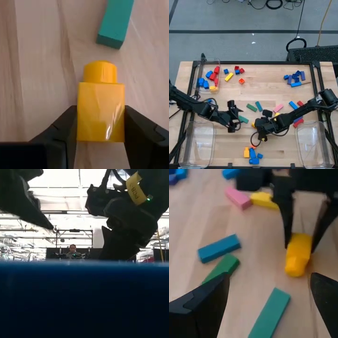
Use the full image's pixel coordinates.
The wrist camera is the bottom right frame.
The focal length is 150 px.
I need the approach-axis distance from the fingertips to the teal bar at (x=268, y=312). Approx. 2.3 inches
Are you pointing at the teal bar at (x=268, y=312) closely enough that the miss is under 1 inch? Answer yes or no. No
